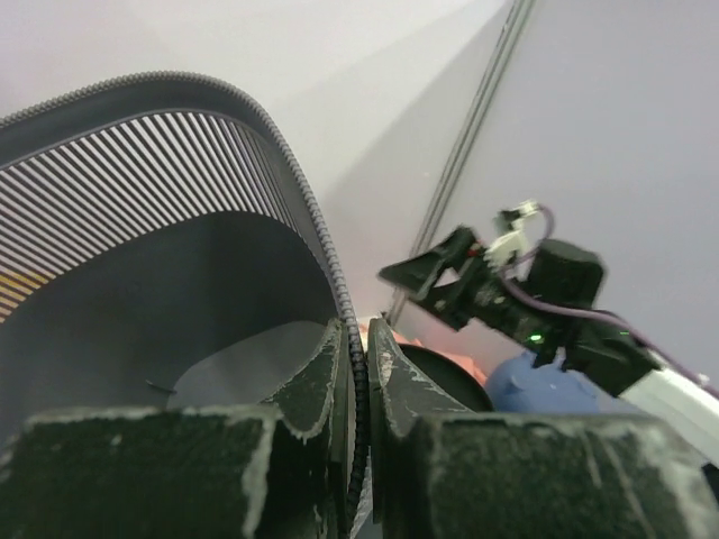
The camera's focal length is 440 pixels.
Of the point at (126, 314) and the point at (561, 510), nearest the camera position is the point at (561, 510).
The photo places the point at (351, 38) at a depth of seventy-eight centimetres.
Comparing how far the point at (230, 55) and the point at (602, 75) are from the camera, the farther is the point at (602, 75).
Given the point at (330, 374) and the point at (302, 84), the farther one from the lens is the point at (302, 84).
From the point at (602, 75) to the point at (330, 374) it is ninety-four centimetres.
